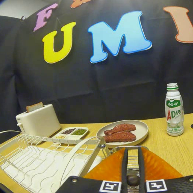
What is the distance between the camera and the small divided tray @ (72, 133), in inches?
20.1 inches.
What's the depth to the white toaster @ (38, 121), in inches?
20.1 inches.
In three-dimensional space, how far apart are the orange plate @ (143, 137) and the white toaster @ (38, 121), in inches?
17.8 inches.
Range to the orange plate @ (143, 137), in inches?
12.9 inches.
